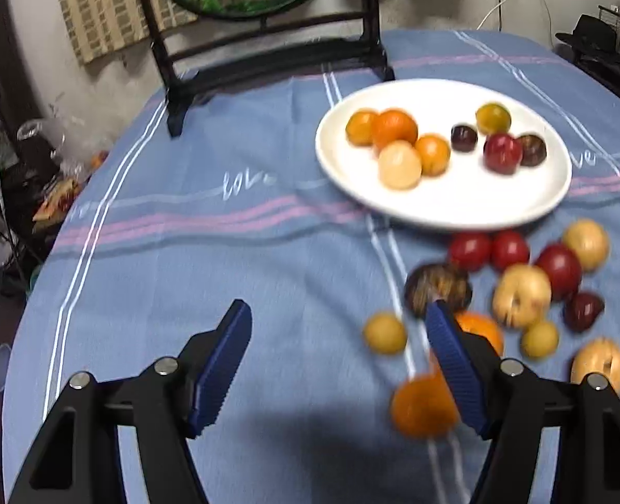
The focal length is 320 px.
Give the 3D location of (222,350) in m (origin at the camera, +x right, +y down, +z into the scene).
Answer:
(-0.027, 0.030, 0.090)

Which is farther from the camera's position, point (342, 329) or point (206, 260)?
point (206, 260)

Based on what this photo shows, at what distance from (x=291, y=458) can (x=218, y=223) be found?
0.205 metres

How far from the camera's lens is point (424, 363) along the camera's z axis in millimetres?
181

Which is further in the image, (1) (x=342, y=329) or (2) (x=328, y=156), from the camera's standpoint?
(2) (x=328, y=156)

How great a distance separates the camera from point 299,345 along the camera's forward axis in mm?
202

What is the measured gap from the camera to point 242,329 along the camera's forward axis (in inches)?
4.25

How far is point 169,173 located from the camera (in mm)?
353

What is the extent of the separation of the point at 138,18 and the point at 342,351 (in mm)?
1199

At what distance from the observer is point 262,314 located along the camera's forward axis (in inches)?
8.69

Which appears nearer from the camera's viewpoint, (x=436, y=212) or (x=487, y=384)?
(x=487, y=384)

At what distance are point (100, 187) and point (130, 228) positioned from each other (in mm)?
123

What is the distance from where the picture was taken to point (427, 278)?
0.631 ft

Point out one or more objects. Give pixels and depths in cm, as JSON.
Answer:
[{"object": "orange fruit", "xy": [423, 405], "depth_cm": 13.9}, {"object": "blue striped tablecloth", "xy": [233, 229], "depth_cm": 27.6}, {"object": "white plate", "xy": [467, 203], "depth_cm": 24.4}]

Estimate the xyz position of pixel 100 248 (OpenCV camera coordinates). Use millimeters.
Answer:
(-222, 2, 284)

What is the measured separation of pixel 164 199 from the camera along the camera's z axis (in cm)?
31.8

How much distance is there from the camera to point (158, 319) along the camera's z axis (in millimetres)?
229

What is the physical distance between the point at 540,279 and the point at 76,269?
1.332ft
